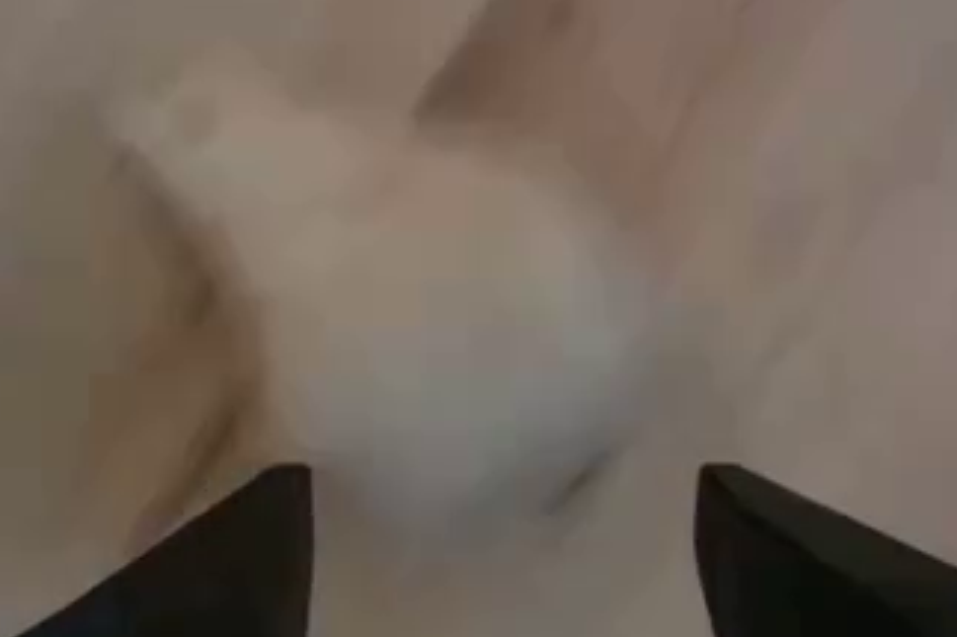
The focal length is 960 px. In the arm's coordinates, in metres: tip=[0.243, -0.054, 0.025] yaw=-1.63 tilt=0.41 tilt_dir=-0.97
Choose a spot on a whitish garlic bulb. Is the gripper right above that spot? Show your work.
Whitish garlic bulb: pixel (437, 354)
Spot straight below the gripper: (446, 470)
Error right in the image ≈ -0.002 m
Error up in the image ≈ 0.017 m
Image right, in the arm's axes = (cos(yaw), sin(yaw)) = (cos(-1.63), sin(-1.63)) = (-0.059, -0.998)
Image up, in the arm's axes = (-sin(yaw), cos(yaw)) = (0.998, -0.059)
Move = error right × image right + error up × image up = -0.002 × (-0.059, -0.998) + 0.017 × (0.998, -0.059) = (0.017, 0.001) m
New position = tip + move = (0.243, -0.054) + (0.017, 0.001) = (0.260, -0.053) m
Distance to move = √(0.017² + 0.001²) = 0.017 m
Lined up (within 0.02 m)? 0.017 < 0.02, so yes
